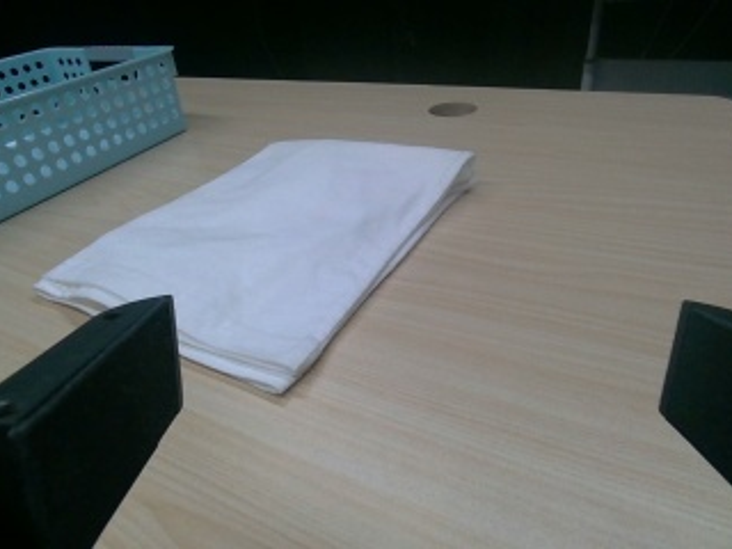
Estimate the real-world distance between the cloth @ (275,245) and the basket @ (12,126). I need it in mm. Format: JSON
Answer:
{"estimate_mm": 264}
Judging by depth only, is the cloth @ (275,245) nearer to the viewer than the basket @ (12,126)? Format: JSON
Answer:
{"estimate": true}
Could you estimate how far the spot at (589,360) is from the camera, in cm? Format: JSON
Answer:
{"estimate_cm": 21.7}
